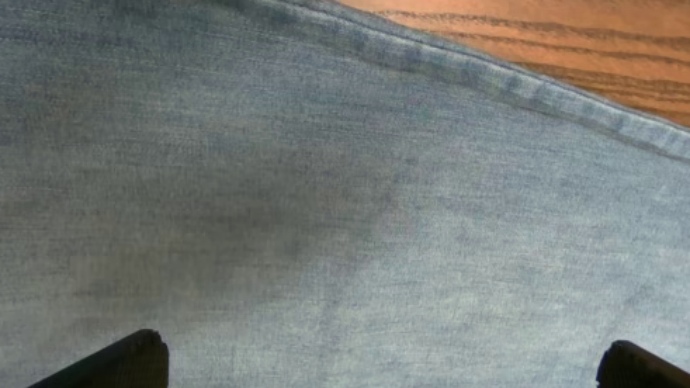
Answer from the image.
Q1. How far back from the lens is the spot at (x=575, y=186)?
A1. 8.9 inches.

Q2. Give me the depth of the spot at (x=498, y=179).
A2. 8.5 inches.

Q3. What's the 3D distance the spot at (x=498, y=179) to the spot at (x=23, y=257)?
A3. 8.2 inches.

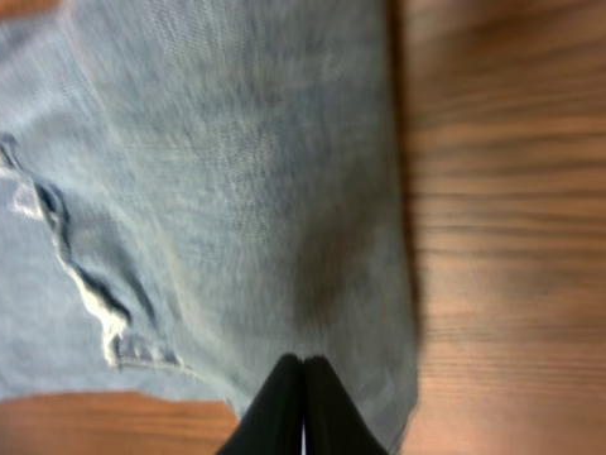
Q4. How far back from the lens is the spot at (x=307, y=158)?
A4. 5.0 inches.

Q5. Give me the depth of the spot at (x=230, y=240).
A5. 5.8 inches.

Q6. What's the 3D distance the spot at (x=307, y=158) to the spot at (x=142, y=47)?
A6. 2.4 inches.

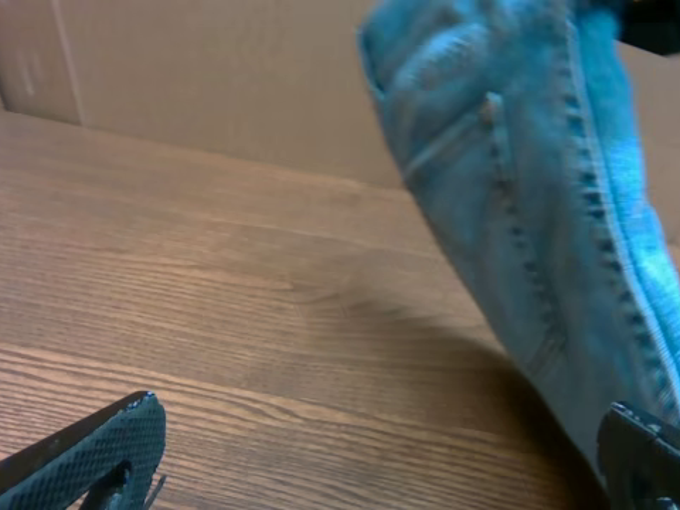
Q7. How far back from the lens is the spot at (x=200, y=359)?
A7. 12.7 inches.

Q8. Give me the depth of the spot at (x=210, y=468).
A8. 10.1 inches.

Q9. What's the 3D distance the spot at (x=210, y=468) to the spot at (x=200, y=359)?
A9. 3.3 inches.

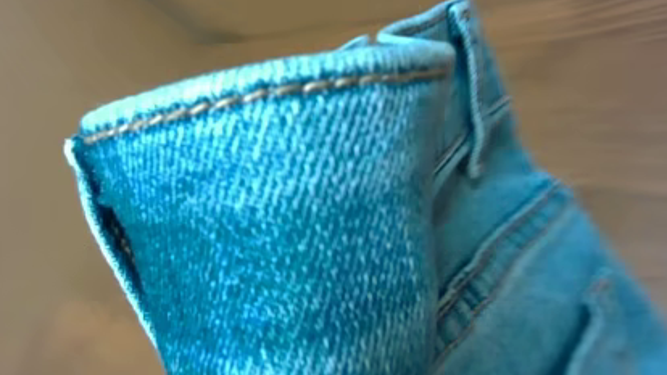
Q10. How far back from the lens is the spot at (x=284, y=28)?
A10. 24.2 inches.

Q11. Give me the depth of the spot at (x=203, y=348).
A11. 2.5 inches.

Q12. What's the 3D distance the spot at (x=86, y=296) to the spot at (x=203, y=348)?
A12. 24.5 inches.

